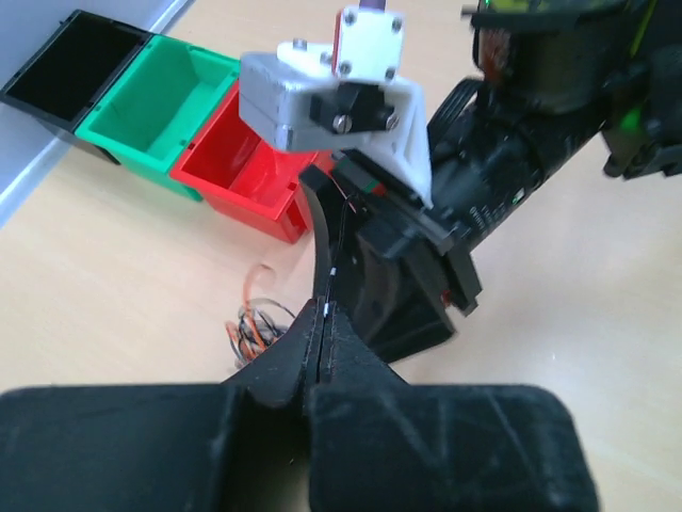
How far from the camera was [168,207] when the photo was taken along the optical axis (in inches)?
18.00

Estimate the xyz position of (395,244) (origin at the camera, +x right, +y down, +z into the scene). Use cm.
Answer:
(2.1, -0.7, 16.7)

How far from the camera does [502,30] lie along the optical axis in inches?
5.79

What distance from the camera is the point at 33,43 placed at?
1.507 feet

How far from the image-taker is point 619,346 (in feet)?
1.166

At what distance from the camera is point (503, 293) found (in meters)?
0.383

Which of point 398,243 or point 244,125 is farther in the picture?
point 244,125

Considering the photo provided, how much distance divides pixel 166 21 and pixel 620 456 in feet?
2.346

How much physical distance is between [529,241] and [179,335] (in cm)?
34.8

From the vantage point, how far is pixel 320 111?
0.139 meters

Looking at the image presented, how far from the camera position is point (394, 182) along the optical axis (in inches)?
6.95

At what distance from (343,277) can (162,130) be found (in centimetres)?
38.2

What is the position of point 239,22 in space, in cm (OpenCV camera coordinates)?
(-14.0, -32.0, 55.4)

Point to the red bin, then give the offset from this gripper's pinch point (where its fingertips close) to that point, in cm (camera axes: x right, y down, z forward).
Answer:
(239, 166), offset (-10.8, -11.9, 30.4)

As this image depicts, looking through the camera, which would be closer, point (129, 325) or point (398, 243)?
point (398, 243)

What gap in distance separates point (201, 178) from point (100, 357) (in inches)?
7.87

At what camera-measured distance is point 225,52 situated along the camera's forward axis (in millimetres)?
535

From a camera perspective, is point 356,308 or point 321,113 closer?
point 321,113
